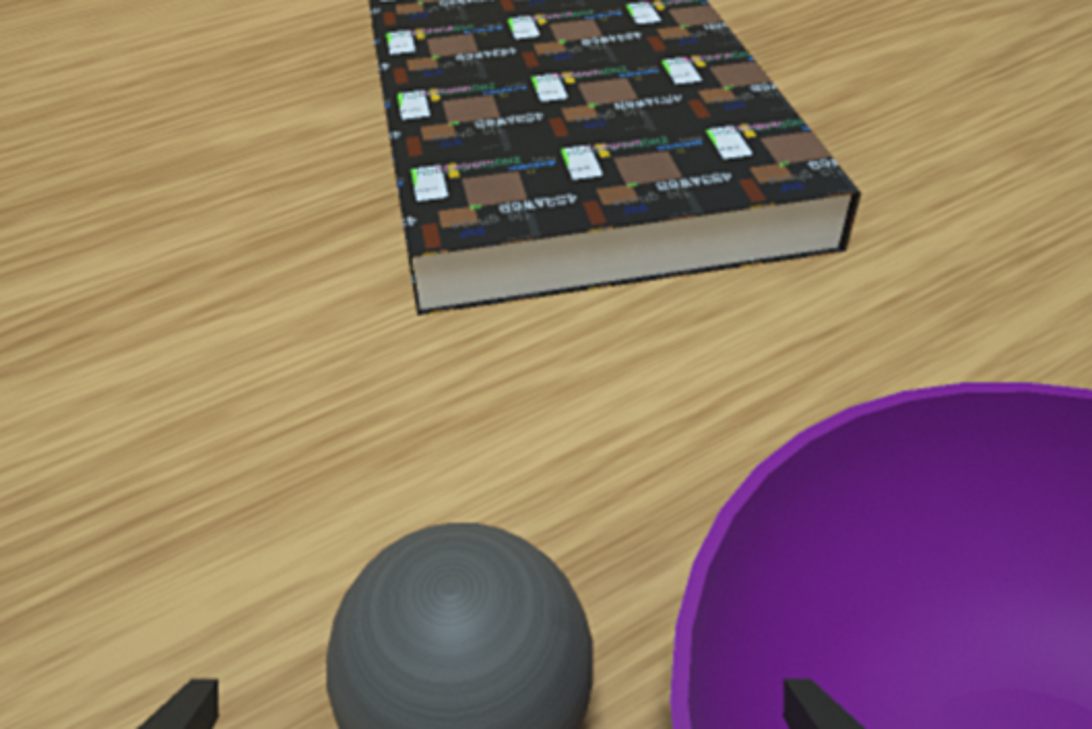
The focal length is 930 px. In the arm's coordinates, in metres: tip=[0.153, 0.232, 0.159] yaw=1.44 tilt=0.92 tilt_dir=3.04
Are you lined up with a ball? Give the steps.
Ball: at (459, 663)
Spot straight below the gripper: below the picture
Offset right in the picture ≈ -0.008 m
Offset up in the picture ≈ 0.017 m
Picture right, in the arm's axes = (cos(yaw), sin(yaw)) = (cos(1.44), sin(1.44)) = (0.130, 0.991)
Picture up, in the arm's axes = (-sin(yaw), cos(yaw)) = (-0.991, 0.130)
Move = offset right × picture right + offset up × picture up = -0.008 × (0.130, 0.991) + 0.017 × (-0.991, 0.130) = (-0.018, -0.006) m
New position = tip + move = (0.153, 0.232) + (-0.018, -0.006) = (0.135, 0.226) m
Length of the move = √((-0.018)² + (-0.006)²) = 0.019 m
Lined up (within 0.02 m)? 0.019 < 0.02, so yes
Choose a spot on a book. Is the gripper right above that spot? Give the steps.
Book: at (587, 131)
Spot straight below the gripper: below the picture
Offset right in the picture ≈ 0.031 m
Offset up in the picture ≈ 0.231 m
Picture right, in the arm's axes = (cos(yaw), sin(yaw)) = (cos(1.44), sin(1.44)) = (0.130, 0.991)
Picture up, in the arm's axes = (-sin(yaw), cos(yaw)) = (-0.991, 0.130)
Move = offset right × picture right + offset up × picture up = 0.031 × (0.130, 0.991) + 0.231 × (-0.991, 0.130) = (-0.225, 0.061) m
New position = tip + move = (0.153, 0.232) + (-0.225, 0.061) = (-0.072, 0.293) m
Length of the move = √((-0.225)² + 0.061²) = 0.233 m
Lined up (within 0.02 m)? 0.233 ≥ 0.02, so no
